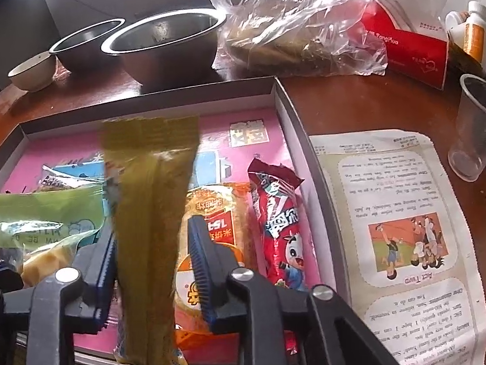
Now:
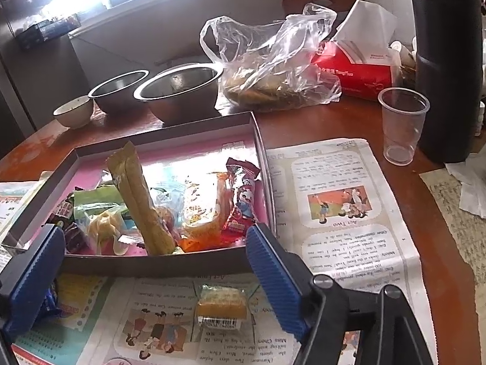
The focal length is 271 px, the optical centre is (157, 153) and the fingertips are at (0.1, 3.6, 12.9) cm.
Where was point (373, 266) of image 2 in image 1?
[447, 348]
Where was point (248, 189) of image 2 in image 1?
[289, 217]
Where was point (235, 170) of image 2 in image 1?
[265, 183]
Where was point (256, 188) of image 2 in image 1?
[299, 214]
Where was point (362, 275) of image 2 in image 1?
out of view
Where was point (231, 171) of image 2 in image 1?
[258, 184]
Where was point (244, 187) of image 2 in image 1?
[283, 214]
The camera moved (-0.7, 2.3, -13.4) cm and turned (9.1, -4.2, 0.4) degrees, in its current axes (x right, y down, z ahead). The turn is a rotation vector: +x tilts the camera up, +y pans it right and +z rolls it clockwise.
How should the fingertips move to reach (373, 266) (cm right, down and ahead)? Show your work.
Same point in image 1: (447, 348)
Lens distortion: too large to triangulate
Depth by eye ≈ 15.1 cm
Right of the camera ≈ 17.4 cm
Down from the camera ≈ 9.0 cm
From the fingertips = (right, down, depth) - fingertips = (17.4, 9.0, 15.1) - (0.1, 3.6, 12.9) = (17.3, 5.4, 2.2) cm
Between the fingers? no
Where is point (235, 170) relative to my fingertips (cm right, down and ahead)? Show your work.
Same point in image 1: (265, 183)
Lens distortion: small
Without the rotation = (265, 183) rotated by (-9.1, 4.2, -0.4) degrees = (293, 229)
Shift in y = 229 - 170 = 59 px
Pixels from centre = 229 - 153 = 76 px
Depth = (focal length × move down - pixels from centre × move ahead) / shift = (271 × 2.3 - 76 × (-13.4)) / 59 = (623.3 - (-1018.4)) / 59 = 1641.7 / 59 = 27.8 cm
Right of the camera ≈ 8.2 cm
Down from the camera ≈ 1.8 cm
From the fingertips = (right, down, depth) - fingertips = (8.2, 1.8, 27.8) - (0.1, 3.6, 12.9) = (8.1, -1.8, 14.9) cm
Between the fingers? no
